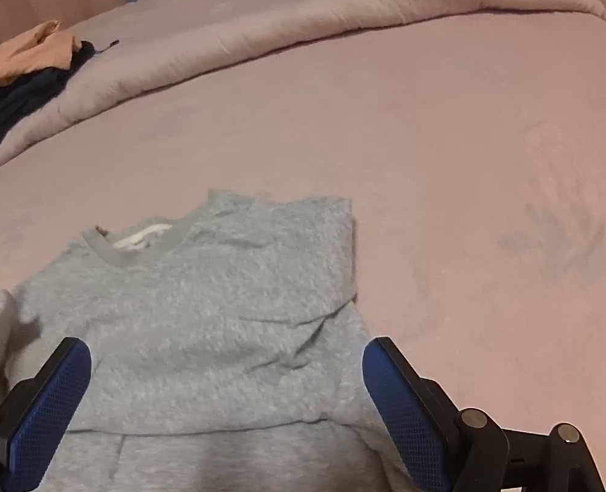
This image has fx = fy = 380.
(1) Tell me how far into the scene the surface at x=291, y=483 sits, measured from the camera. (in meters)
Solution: approx. 0.189 m
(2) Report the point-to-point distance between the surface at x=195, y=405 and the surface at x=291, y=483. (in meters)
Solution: approx. 0.085 m
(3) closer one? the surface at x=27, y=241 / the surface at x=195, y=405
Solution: the surface at x=195, y=405
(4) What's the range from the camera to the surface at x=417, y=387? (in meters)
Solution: approx. 0.091 m
